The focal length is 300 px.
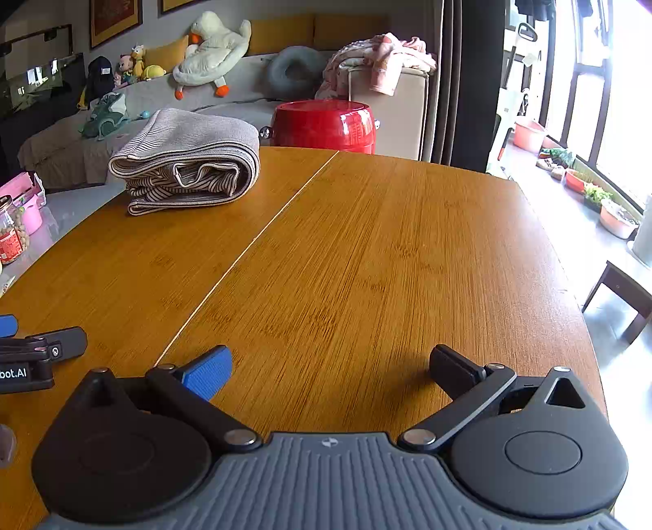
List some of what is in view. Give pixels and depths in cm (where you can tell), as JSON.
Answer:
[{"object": "red stool", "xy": [324, 124], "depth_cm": 59.3}, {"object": "table", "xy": [367, 253], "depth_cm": 22.8}, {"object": "dark stool", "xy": [624, 293]}]

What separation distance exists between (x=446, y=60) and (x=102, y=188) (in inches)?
47.43

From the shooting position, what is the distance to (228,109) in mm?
1217

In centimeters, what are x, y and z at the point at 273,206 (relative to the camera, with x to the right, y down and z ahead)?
(-5.5, -6.8, 28.9)

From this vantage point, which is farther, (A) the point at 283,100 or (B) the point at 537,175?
(B) the point at 537,175

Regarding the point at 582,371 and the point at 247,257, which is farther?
the point at 247,257

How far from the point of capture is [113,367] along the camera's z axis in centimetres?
14.5

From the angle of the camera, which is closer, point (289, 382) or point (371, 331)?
point (289, 382)

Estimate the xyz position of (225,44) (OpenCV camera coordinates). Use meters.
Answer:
(-0.605, -1.344, 1.299)

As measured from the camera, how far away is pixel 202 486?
42mm

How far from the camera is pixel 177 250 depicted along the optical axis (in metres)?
0.236

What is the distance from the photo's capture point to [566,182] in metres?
1.909

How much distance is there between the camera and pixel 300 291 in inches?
7.74

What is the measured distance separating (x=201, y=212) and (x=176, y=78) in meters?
1.709

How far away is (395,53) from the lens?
2.262ft

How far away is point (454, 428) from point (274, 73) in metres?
1.588

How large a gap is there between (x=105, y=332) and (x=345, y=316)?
0.539ft

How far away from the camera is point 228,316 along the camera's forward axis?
179mm
